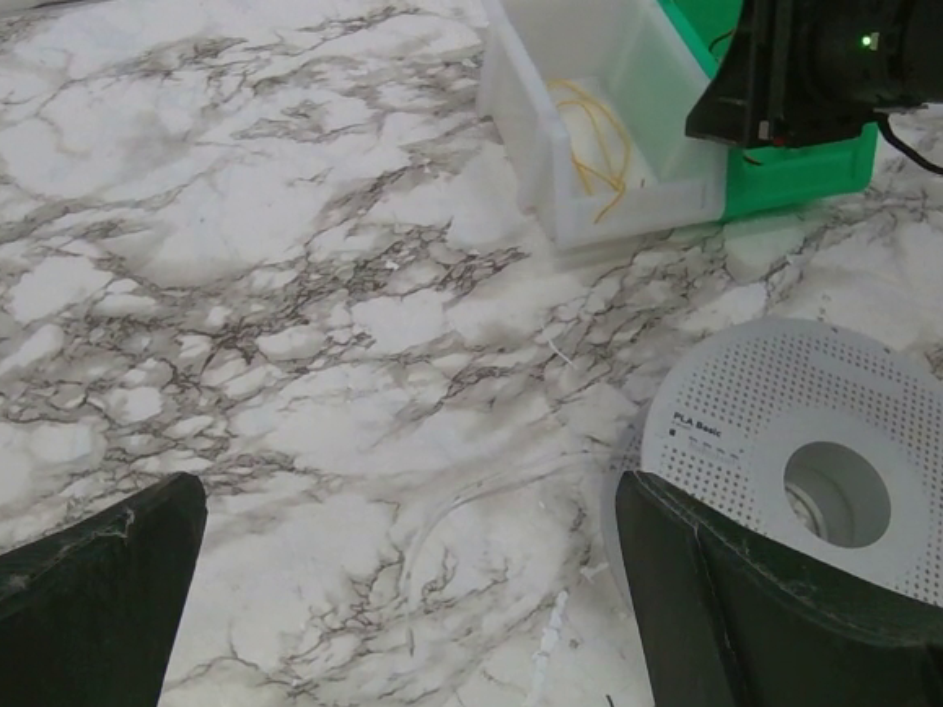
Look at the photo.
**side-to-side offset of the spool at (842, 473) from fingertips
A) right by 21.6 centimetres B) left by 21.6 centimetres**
A) right by 21.6 centimetres

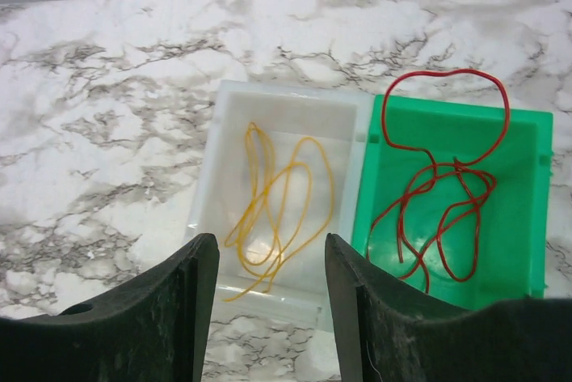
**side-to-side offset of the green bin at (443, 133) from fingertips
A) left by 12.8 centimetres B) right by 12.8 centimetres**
B) right by 12.8 centimetres

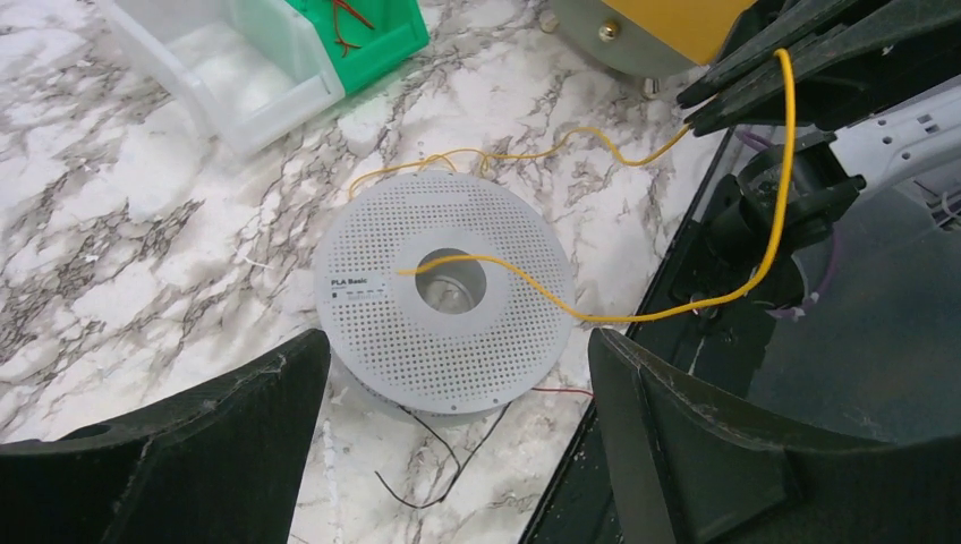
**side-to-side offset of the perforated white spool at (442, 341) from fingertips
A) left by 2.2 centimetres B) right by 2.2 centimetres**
A) left by 2.2 centimetres

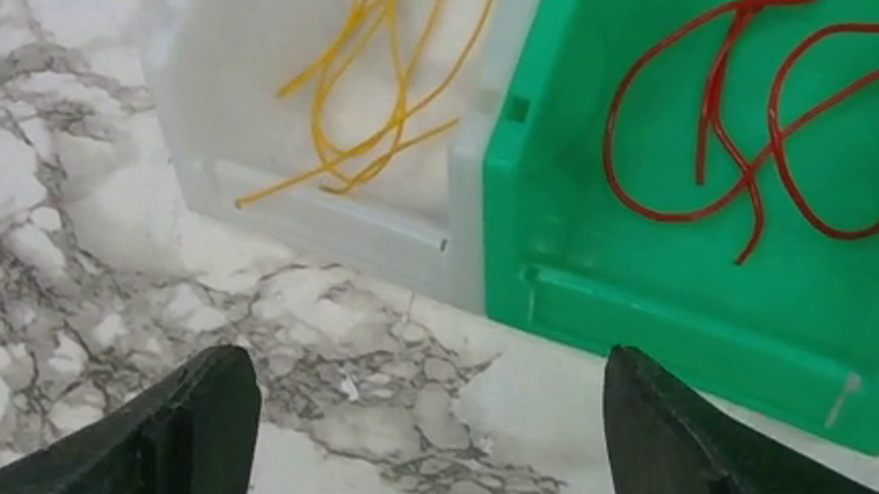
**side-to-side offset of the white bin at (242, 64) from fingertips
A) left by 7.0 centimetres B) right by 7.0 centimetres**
A) left by 7.0 centimetres

